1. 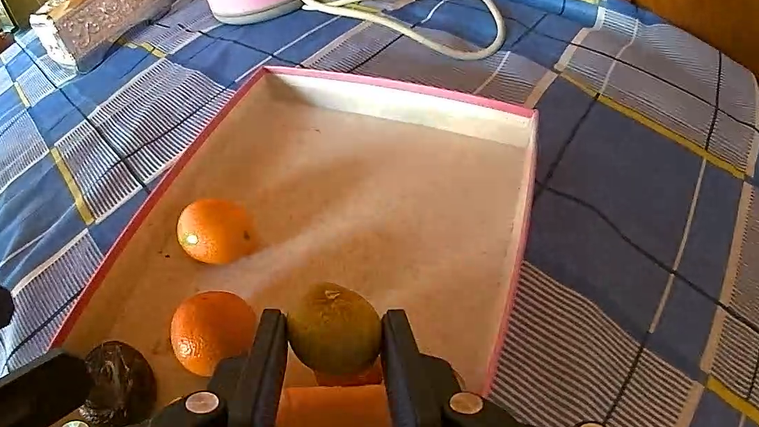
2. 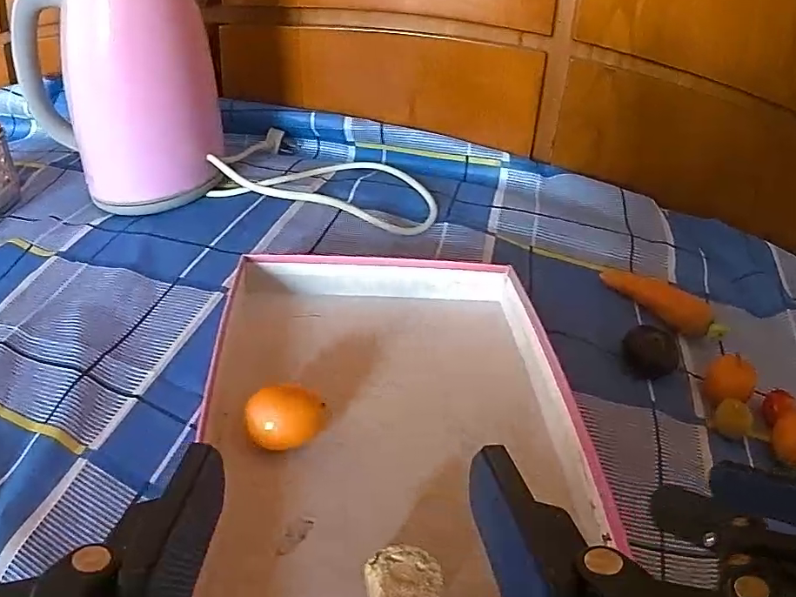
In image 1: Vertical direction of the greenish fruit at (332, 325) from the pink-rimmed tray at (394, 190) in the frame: down
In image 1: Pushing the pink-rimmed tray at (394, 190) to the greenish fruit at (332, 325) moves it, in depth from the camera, closer
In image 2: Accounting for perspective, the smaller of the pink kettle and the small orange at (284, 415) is the small orange.
